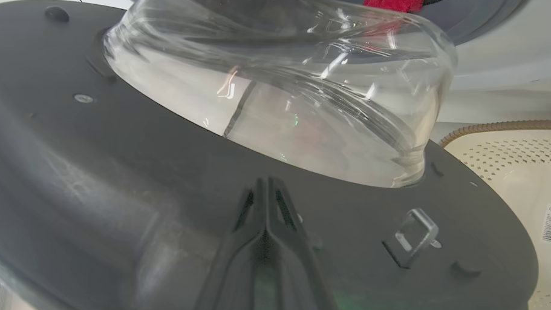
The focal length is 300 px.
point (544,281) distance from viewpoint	428 millimetres
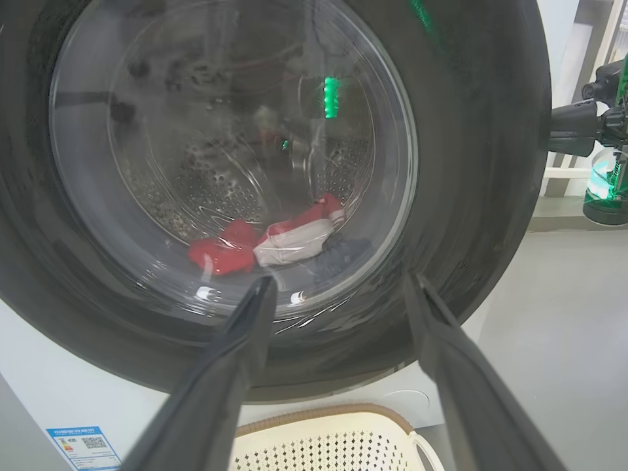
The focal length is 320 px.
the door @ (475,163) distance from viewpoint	261 millimetres
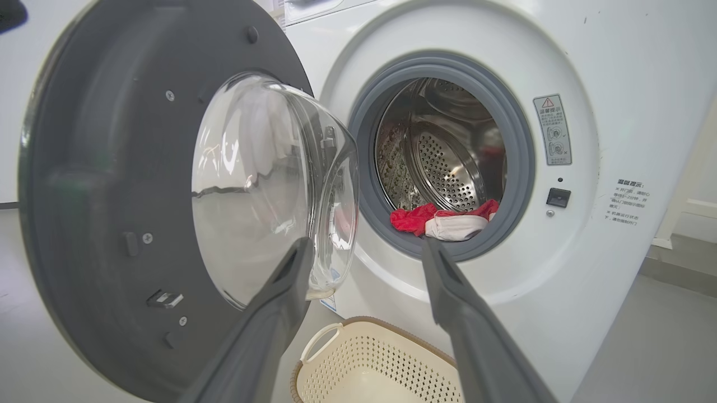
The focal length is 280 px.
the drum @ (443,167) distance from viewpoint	803 millimetres
